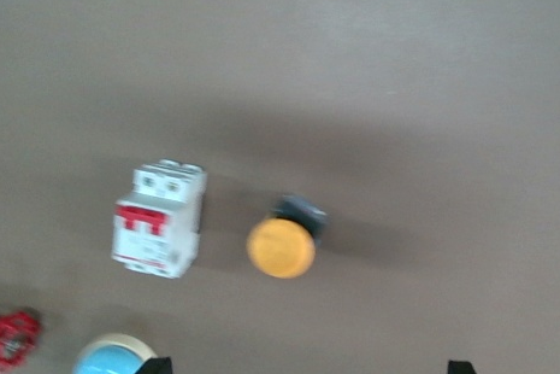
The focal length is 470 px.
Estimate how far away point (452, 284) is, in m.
0.391
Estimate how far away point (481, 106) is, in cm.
35.3
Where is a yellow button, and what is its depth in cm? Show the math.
Pixel: (282, 249)
Opposite edges: (272, 275), (290, 220)
Size in pixels = √((290 - 272)² + (275 - 220)²) = 58 px
Actual size ≈ 3.8 cm
Distance = focal length × actual size / size in pixels = 470 × 3.8 / 58 = 30.8 cm
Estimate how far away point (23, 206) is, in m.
0.373
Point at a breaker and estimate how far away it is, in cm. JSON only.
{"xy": [158, 216], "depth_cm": 30.4}
